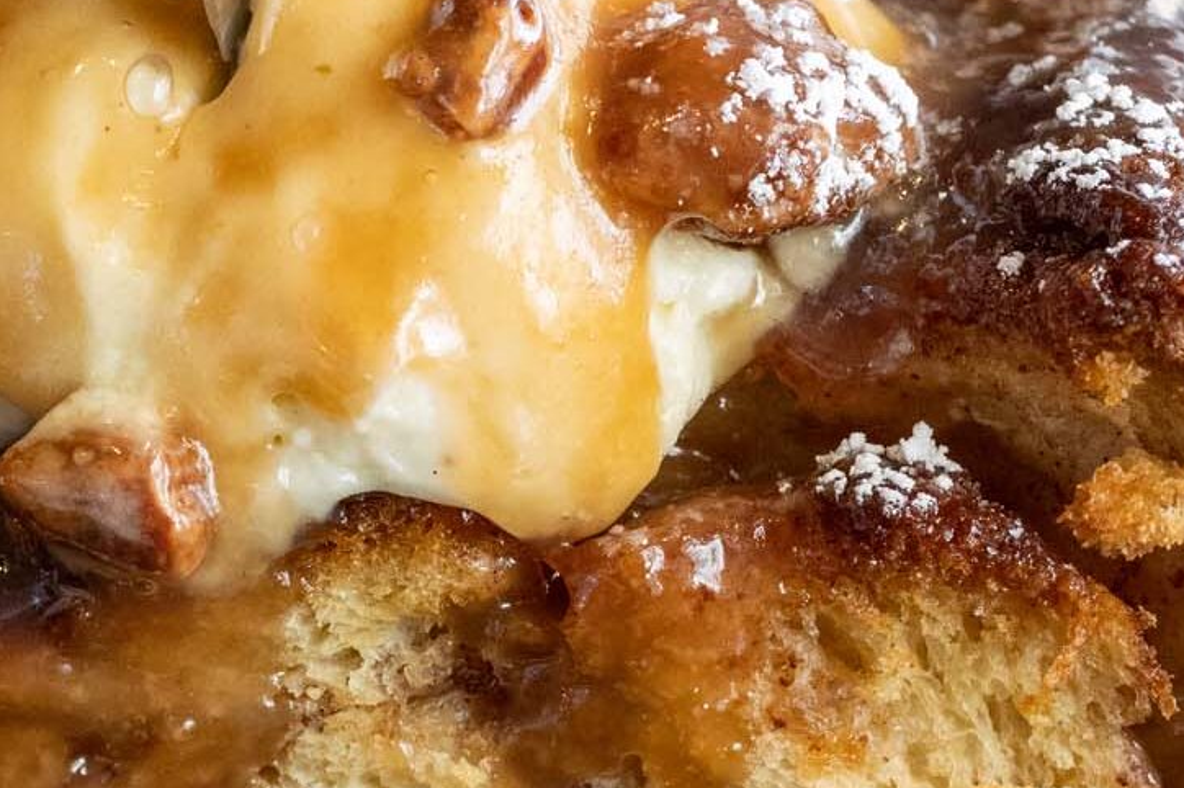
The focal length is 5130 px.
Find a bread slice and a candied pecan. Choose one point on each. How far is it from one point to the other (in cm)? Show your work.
Bread slice: pixel (668, 785), depth ≈ 37.9 cm
Candied pecan: pixel (746, 116), depth ≈ 36.4 cm
Gap in the image plane ≈ 4.8 cm
Depth gap = 37.9 - 36.4 = 1.5 cm
Distance = √(gap in the image plane² + depth gap²) = √(4.8² + 1.5²) = 5.0 cm
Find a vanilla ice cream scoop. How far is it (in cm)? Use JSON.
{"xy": [354, 161], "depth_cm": 36.1}
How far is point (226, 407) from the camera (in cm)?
36.4
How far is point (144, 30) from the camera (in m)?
0.368
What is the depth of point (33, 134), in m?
0.364
